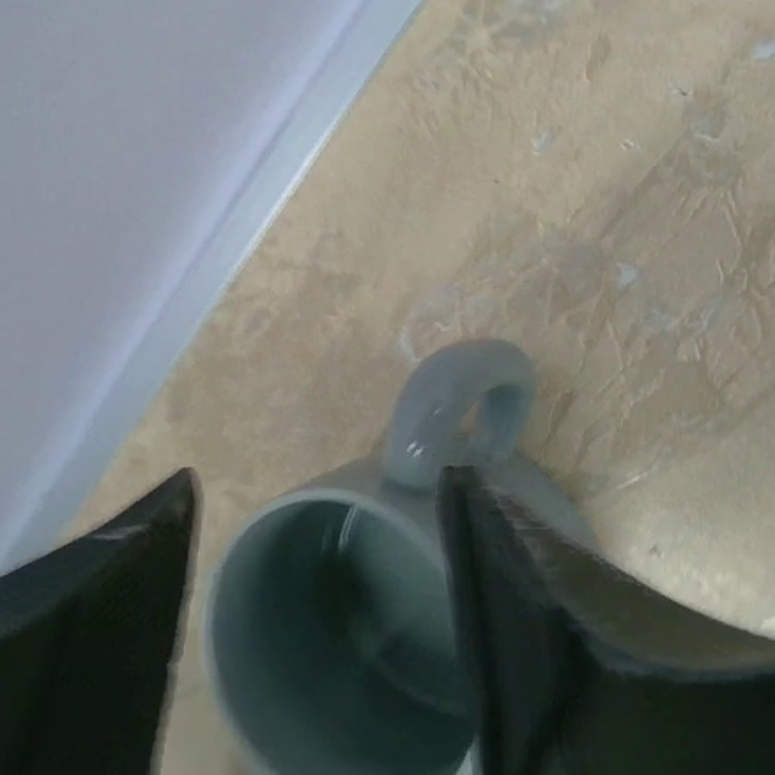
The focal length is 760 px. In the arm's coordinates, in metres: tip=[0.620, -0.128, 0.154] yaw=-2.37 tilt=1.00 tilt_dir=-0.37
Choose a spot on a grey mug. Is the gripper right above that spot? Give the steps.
Grey mug: pixel (331, 669)
Going straight down, the gripper lands at: (551, 446)
Offset right in the image ≈ -0.070 m
Offset up in the image ≈ -0.079 m
Image right, in the arm's axes = (cos(yaw), sin(yaw)) = (cos(-2.37), sin(-2.37)) = (-0.717, -0.697)
Image up, in the arm's axes = (-sin(yaw), cos(yaw)) = (0.697, -0.717)
Move = offset right × image right + offset up × image up = -0.070 × (-0.717, -0.697) + (-0.079) × (0.697, -0.717) = (-0.005, 0.105) m
Target = tip + move = (0.620, -0.128) + (-0.005, 0.105) = (0.615, -0.023) m
Distance to move = √((-0.005)² + 0.105²) = 0.105 m
Lined up (within 0.02 m)? 0.105 ≥ 0.02, so no
